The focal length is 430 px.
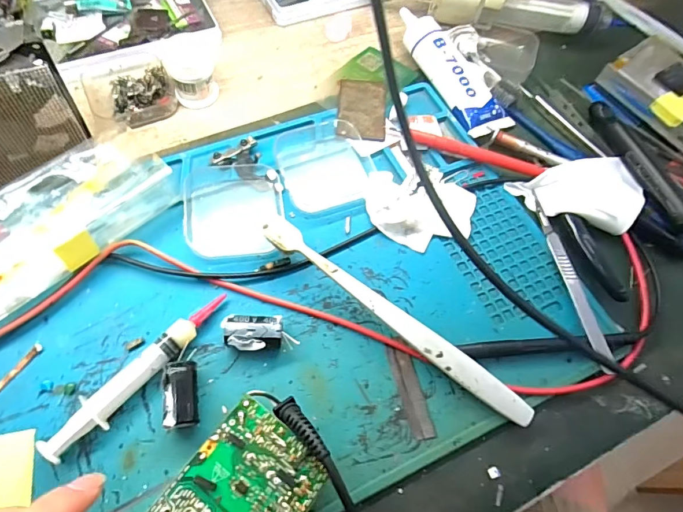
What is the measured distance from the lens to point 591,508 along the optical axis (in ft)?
1.504

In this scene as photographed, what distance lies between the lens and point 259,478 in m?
0.196

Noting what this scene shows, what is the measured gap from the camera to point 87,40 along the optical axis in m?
0.348

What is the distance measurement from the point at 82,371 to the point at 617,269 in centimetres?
33.7

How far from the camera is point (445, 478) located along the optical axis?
228mm

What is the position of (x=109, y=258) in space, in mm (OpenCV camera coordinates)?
(-144, 1, 257)

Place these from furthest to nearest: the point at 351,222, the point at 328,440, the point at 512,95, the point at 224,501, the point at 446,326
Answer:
the point at 512,95 → the point at 351,222 → the point at 446,326 → the point at 328,440 → the point at 224,501

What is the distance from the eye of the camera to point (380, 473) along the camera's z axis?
224mm

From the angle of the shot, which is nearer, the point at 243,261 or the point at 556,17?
the point at 243,261

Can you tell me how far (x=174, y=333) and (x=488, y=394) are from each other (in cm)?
17.6

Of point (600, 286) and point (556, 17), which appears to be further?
point (556, 17)

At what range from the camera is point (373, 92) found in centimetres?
34.1

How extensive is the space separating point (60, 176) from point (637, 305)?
0.369 m

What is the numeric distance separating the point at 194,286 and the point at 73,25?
27.2 cm

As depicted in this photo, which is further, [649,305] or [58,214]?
[649,305]

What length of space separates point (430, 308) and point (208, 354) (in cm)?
13.7

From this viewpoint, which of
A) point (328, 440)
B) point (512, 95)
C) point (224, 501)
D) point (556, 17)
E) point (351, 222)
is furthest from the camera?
point (556, 17)

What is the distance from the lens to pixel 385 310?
0.807ft

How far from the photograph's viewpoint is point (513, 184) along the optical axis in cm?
32.1

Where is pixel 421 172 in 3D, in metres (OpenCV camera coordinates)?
(0.040, -0.042, 0.218)

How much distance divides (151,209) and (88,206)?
0.042m

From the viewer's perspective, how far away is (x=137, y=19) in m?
0.358

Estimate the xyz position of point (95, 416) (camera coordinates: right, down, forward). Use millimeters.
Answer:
(-123, 80, 207)
